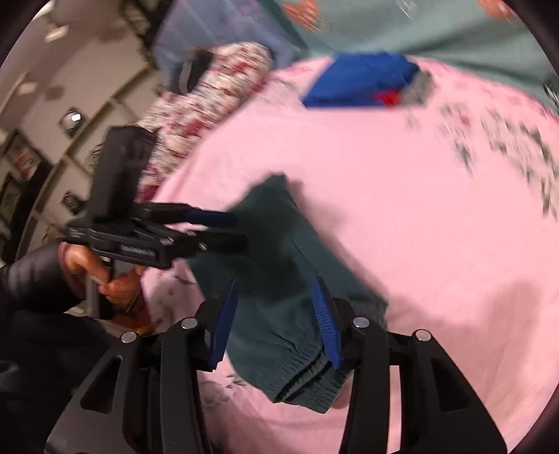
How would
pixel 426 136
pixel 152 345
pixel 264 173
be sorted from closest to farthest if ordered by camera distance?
1. pixel 152 345
2. pixel 426 136
3. pixel 264 173

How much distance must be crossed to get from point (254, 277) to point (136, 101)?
9.578ft

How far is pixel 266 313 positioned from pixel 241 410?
4.61 inches

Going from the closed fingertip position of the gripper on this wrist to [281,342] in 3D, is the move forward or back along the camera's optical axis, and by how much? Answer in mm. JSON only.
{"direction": "forward", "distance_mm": 43}

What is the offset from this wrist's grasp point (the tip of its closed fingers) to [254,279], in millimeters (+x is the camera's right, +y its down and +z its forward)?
(-25, 18, 99)

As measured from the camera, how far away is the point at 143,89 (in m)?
1.88

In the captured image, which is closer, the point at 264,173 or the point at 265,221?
the point at 265,221

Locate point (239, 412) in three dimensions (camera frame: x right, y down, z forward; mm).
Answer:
(-38, 191, 161)

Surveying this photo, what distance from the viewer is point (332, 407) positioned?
0.14 metres

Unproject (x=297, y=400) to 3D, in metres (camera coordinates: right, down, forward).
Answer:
(0.017, 0.138, 0.133)

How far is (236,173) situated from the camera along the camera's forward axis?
0.43 meters

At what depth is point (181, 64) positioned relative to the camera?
0.63m

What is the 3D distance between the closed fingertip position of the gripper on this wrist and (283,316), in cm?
7.0

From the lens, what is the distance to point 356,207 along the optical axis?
248 mm

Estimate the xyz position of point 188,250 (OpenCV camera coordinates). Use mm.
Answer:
(-70, 16, 162)

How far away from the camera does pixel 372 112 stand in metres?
0.33

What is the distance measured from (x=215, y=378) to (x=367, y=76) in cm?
52.2

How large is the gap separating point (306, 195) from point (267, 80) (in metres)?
0.64

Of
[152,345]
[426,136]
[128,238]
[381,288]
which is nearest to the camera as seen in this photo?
[152,345]

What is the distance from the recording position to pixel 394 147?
267mm

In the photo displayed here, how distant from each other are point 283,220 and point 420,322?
0.612 feet

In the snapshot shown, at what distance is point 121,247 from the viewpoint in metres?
0.15

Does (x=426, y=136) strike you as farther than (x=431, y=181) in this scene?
Yes

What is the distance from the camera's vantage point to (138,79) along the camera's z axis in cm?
177.1

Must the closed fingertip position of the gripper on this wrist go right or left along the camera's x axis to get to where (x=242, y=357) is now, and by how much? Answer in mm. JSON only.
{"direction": "left", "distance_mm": 33}

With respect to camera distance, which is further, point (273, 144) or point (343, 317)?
point (273, 144)

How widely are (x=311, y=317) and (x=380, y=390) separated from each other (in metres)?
0.13
